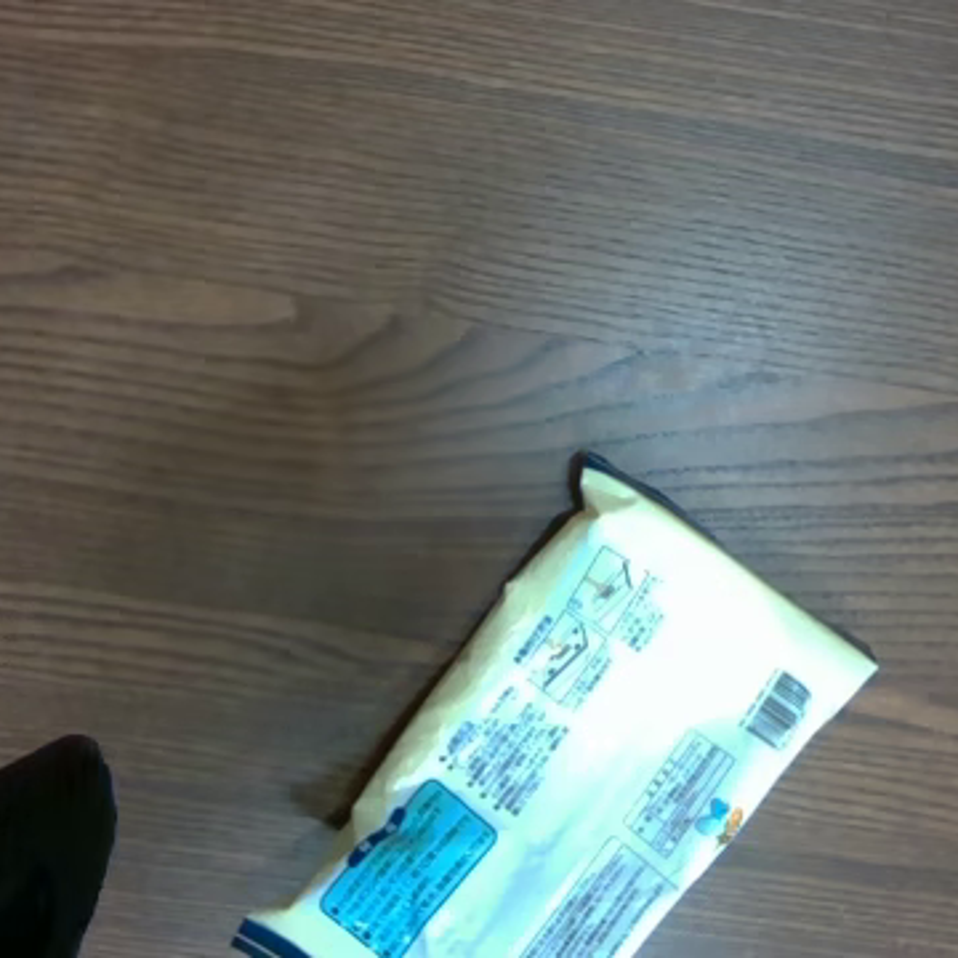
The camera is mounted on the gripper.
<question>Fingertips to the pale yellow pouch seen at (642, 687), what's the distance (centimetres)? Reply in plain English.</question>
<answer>The gap is 23.0 cm.</answer>
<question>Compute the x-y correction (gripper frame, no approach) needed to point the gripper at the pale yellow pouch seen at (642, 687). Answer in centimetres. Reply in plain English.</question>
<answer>Move 3.5 cm right and 13.6 cm down.</answer>
